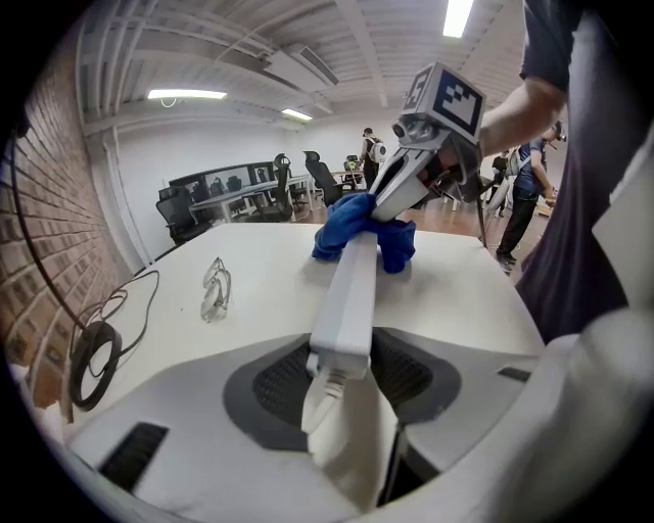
- Tell me how far into the scene pixel (441, 287) sits, measured from the camera. (Unit: mm)
- 168 millimetres
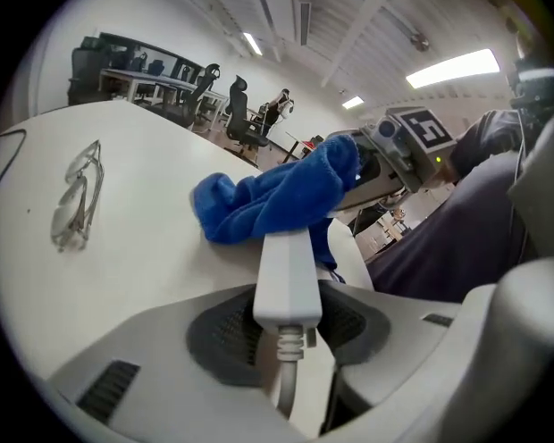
- Tell me how far into the scene pixel (185, 137) sits, measured from the camera. (Unit: mm)
- 219 millimetres
